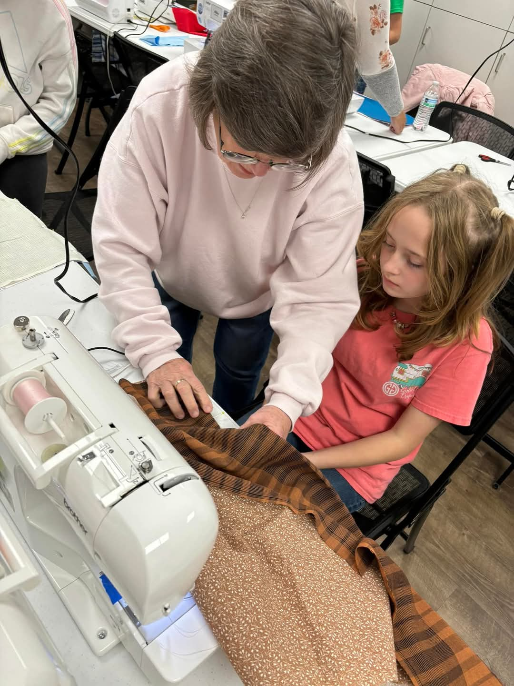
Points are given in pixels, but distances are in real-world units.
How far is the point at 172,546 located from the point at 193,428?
0.35 m

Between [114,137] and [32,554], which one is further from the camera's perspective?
[114,137]

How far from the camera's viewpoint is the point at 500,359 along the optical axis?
3.72 feet

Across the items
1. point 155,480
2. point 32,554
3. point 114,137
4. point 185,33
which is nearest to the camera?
point 155,480

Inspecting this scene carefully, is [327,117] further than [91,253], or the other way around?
[91,253]

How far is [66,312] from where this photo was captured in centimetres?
102

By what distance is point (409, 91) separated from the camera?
134 inches

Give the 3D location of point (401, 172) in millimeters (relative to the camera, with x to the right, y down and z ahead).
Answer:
(593, -698, 2039)

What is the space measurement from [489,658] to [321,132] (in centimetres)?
166

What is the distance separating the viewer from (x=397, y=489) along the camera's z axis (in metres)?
1.28

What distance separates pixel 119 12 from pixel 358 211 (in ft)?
8.64

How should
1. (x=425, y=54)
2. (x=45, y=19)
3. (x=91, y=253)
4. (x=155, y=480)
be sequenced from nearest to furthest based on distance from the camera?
1. (x=155, y=480)
2. (x=45, y=19)
3. (x=91, y=253)
4. (x=425, y=54)

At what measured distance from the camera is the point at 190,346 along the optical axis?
1519 millimetres

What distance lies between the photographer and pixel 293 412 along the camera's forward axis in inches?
36.4

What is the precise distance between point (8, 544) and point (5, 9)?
5.31ft

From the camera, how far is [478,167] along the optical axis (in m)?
2.18

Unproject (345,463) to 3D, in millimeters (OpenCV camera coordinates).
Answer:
(204, 278, 1147)

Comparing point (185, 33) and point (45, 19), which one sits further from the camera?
point (185, 33)

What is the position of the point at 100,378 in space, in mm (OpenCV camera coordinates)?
(-198, 45, 631)

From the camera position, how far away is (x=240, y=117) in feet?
2.04

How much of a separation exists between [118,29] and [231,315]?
2393 mm

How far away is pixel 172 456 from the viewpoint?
575mm

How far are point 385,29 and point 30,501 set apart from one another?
168 centimetres
